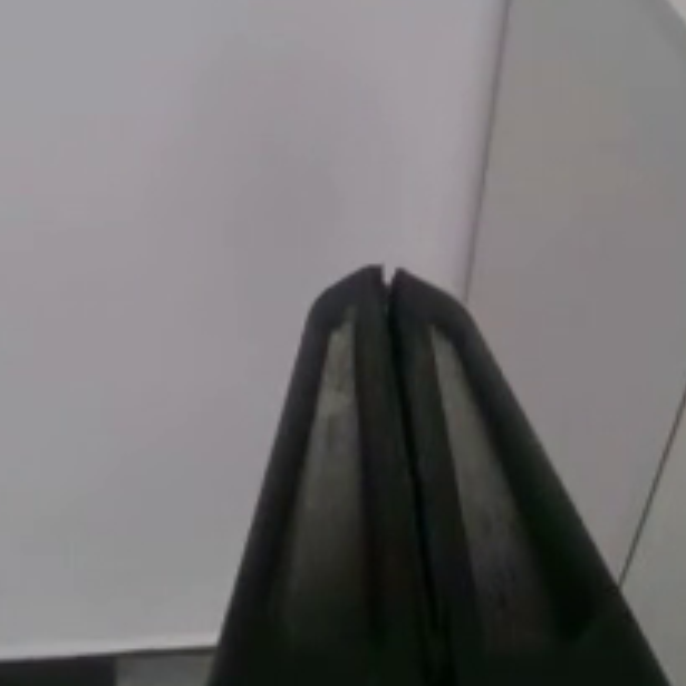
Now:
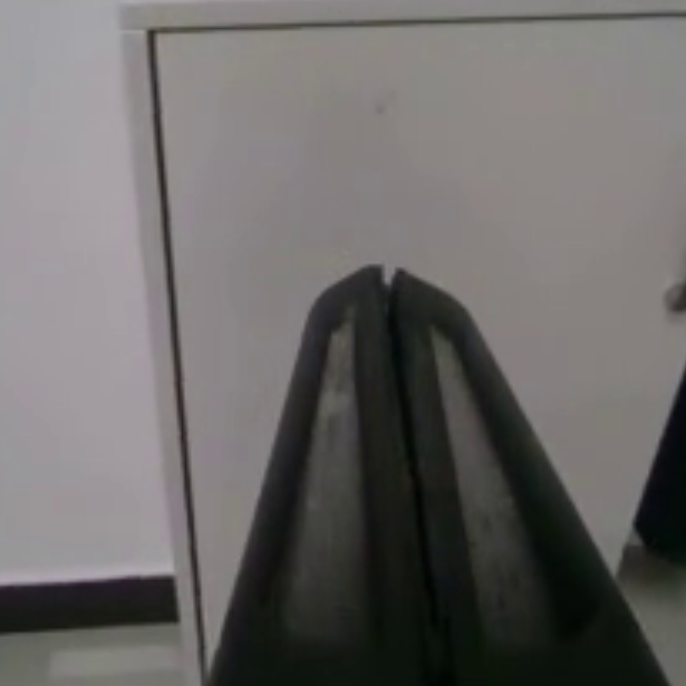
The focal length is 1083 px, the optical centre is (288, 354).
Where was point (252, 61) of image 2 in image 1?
out of view
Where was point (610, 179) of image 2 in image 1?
out of view
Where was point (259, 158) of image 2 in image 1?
out of view
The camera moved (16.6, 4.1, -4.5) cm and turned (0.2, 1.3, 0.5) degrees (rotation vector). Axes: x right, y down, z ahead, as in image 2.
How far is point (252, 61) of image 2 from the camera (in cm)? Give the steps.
In image 1: out of view, so can't triangulate
Depth ≈ 34.4 cm
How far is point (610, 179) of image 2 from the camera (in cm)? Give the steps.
In image 1: out of view, so can't triangulate
Depth ≈ 39.4 cm
